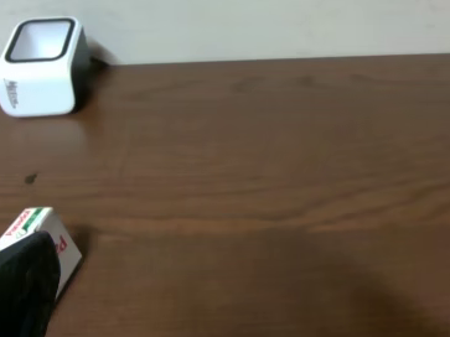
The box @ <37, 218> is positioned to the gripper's left.
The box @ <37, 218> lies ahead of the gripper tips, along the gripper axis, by 140 millimetres.
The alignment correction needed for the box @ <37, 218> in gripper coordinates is 143 millimetres to the left and 100 millimetres down.
